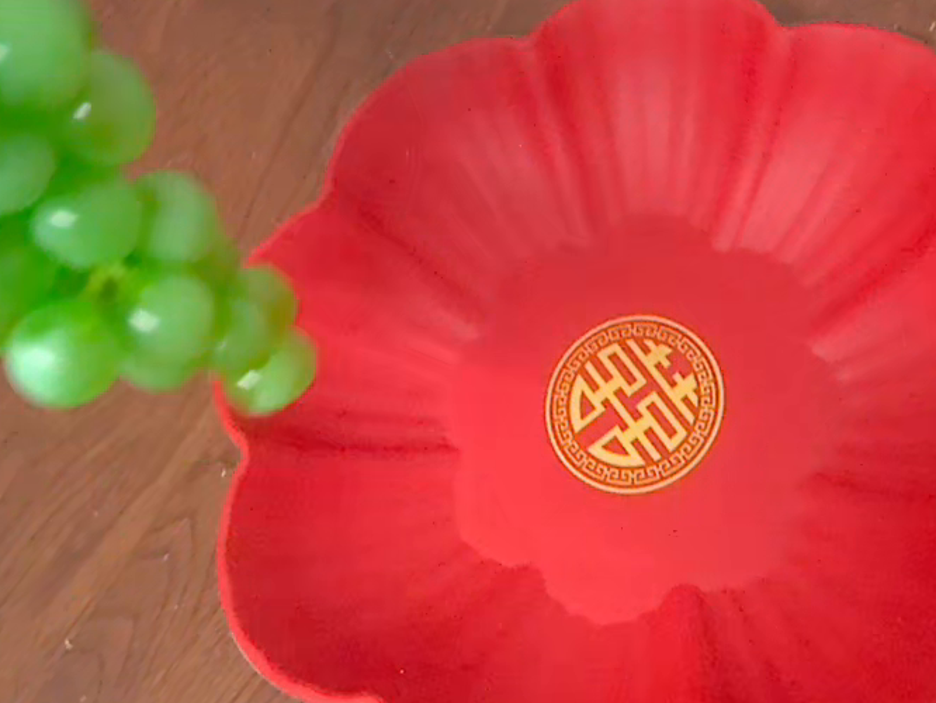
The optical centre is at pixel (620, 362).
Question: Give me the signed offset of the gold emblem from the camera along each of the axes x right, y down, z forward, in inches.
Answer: [0.7, 0.4, 12.7]

